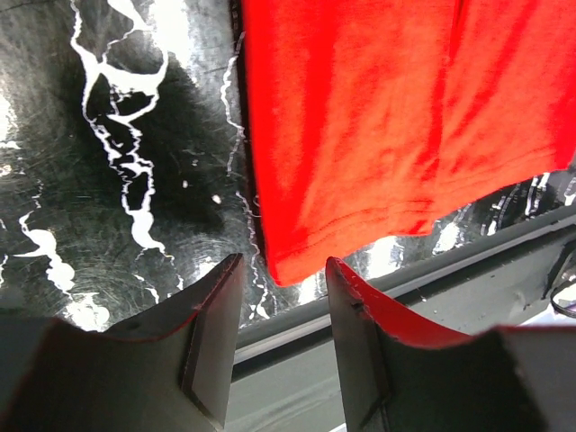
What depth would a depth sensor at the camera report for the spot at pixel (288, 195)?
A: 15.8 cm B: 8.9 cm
A
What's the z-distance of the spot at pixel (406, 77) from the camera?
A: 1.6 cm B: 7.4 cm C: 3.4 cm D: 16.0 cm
D
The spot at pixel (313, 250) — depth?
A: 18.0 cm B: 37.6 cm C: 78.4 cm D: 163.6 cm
A
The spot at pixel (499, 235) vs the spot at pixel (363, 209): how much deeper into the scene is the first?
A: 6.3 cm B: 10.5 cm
B
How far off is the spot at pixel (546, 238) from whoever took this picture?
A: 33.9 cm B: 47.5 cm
A
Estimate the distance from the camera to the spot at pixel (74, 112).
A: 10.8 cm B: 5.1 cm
A
